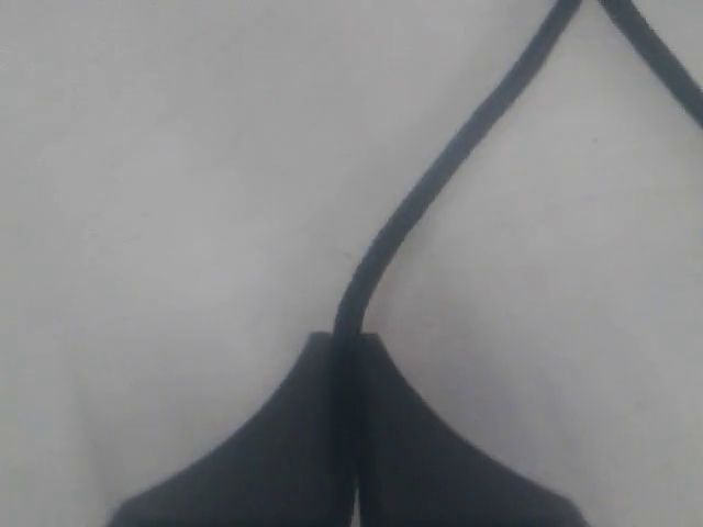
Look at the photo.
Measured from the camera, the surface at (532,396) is 15.7 cm away.
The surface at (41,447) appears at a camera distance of 16.0 cm.
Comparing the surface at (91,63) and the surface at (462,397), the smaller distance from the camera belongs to the surface at (462,397).
